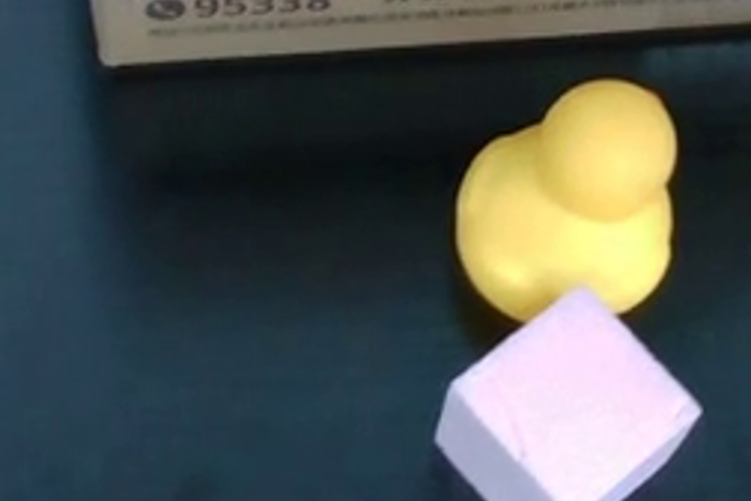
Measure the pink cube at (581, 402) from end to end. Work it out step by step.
True span ~ 4.8 cm
Edges: (477, 494), (645, 347)
Span in the image = sqrt((645 - 477)**2 + (494 - 347)**2) = 223 px
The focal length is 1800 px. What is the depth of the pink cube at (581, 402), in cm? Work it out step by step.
Depth = focal length * true span / span in the image = 1800 * 4.8 / 223 = 38.7 cm
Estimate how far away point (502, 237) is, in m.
0.389
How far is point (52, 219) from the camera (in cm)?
39.9
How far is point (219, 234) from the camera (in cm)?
40.3
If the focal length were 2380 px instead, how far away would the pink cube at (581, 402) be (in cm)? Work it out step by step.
Depth = focal length * true span / span in the image = 2380 * 4.8 / 223 = 51.2 cm
